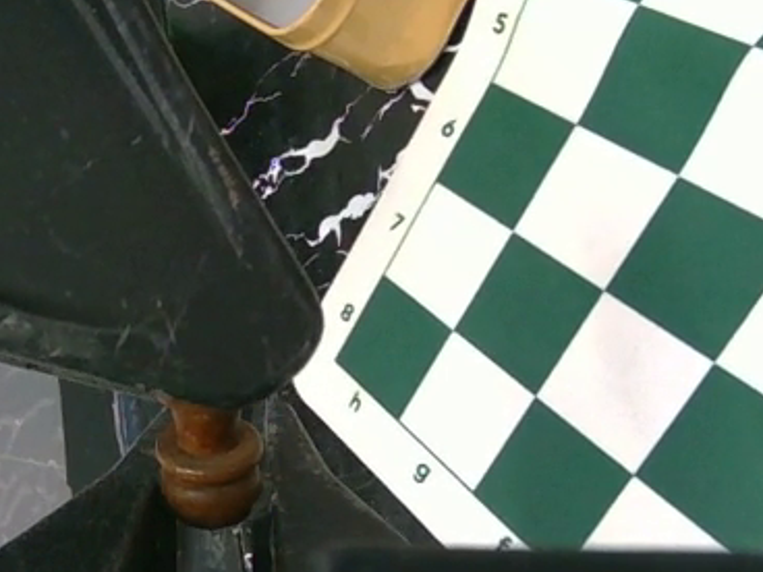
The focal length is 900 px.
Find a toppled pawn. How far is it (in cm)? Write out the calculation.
Location: (212, 444)
Edges: (159, 462), (257, 467)
Size in the image = sqrt((257 - 159)**2 + (467 - 462)**2) = 98 px
Physical size ~ 1.1 cm
Depth = focal length * physical size / size in the image = 900 * 1.1 / 98 = 10.1 cm
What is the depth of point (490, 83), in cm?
29.3
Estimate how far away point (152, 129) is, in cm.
7.9
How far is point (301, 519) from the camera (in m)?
0.09
